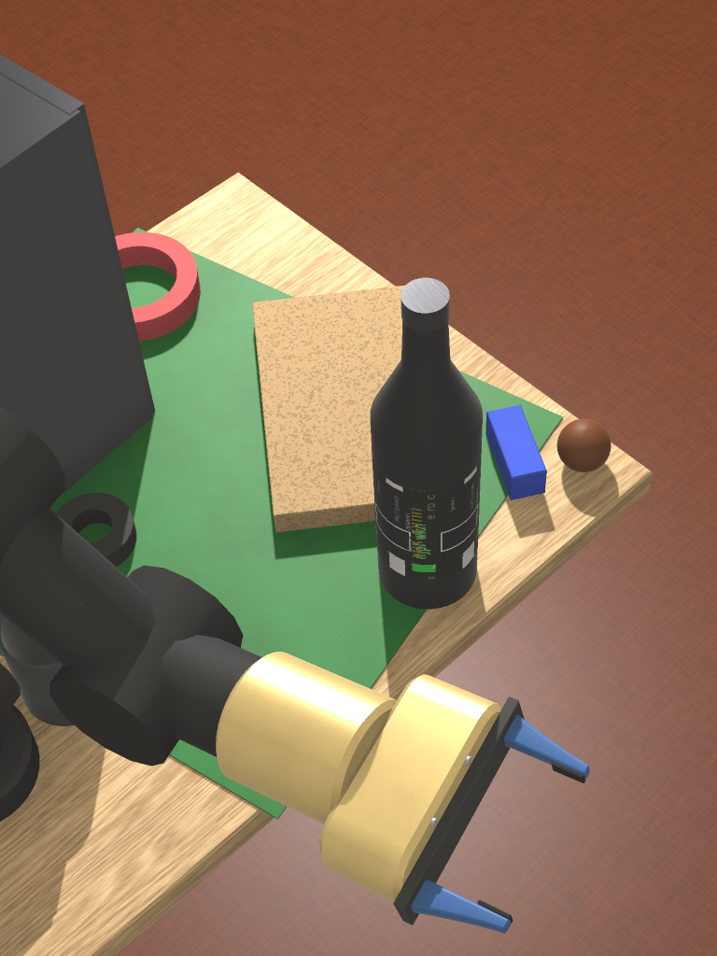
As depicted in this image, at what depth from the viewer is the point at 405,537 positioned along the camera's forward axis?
108.3cm

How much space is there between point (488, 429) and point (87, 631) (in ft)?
1.790

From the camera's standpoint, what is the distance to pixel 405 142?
278.4cm

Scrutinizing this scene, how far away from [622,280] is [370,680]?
157.3cm

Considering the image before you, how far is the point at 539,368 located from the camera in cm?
244.4

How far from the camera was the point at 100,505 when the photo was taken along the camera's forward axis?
1201 millimetres

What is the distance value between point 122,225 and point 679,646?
1230mm

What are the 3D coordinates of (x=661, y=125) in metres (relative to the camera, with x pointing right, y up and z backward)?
(0.553, 0.643, -2.783)

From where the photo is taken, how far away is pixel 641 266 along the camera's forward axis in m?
2.571

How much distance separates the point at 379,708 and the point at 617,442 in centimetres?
167.1

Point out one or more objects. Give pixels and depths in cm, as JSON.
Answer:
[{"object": "block", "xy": [515, 452], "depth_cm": 120.1}, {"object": "bottle", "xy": [427, 460], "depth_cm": 100.6}]

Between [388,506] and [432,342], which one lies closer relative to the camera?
[432,342]

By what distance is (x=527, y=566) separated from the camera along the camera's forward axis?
1.175 m

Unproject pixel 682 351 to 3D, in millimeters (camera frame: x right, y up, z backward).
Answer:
(522, 203, -2453)

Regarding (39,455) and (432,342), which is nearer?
(39,455)

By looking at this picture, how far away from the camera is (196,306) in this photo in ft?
4.436

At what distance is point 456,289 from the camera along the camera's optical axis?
2556mm

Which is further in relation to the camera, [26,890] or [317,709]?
[26,890]
